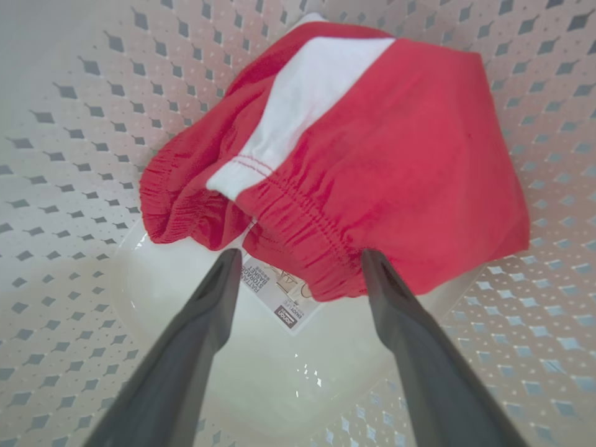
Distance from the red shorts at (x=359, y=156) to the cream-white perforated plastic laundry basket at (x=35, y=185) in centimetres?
around 16.3 cm

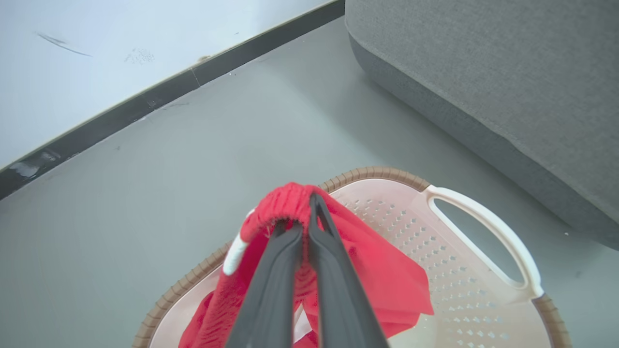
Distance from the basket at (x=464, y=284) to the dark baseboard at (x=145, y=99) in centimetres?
around 67.5 cm

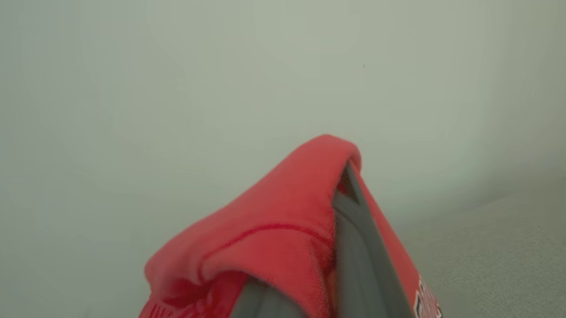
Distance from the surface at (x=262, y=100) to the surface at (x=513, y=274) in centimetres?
around 47.4 cm

